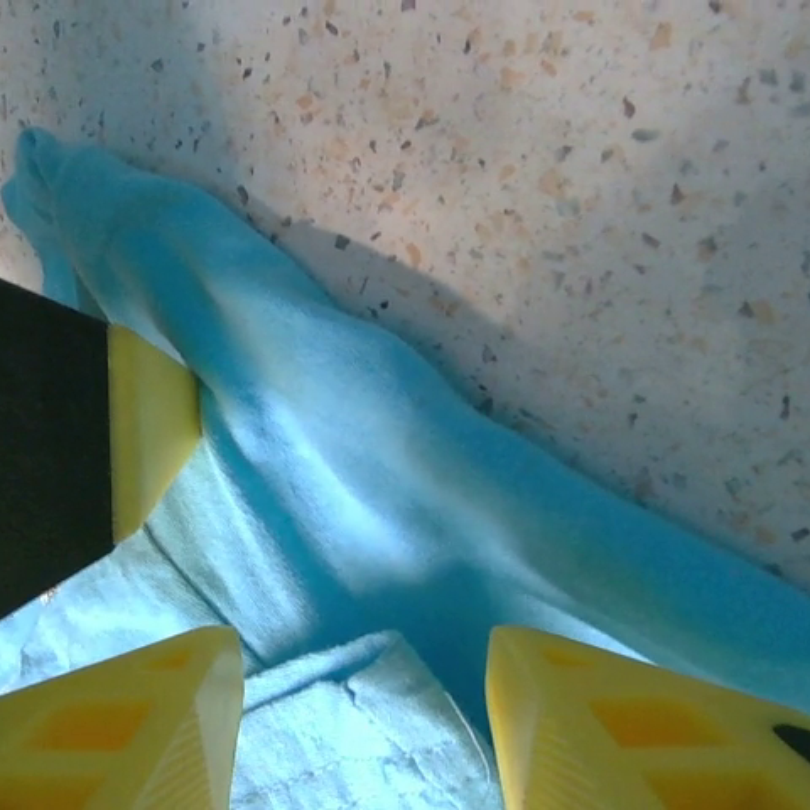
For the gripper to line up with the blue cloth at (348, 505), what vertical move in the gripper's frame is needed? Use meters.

0.004 up

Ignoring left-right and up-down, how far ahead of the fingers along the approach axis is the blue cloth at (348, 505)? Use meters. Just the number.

0.032

